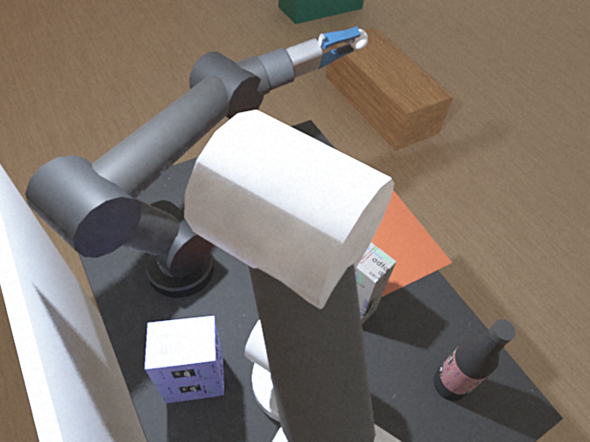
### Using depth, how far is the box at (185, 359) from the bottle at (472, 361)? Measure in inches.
16.1

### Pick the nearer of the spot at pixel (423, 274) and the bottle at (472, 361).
bottle at (472, 361)

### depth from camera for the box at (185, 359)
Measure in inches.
24.7

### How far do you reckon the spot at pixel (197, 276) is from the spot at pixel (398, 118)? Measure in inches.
65.4

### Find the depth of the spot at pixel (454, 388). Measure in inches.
28.4

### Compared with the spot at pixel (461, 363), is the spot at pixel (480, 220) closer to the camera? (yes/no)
No.

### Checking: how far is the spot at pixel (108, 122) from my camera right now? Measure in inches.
93.4

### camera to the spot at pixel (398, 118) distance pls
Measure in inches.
87.8

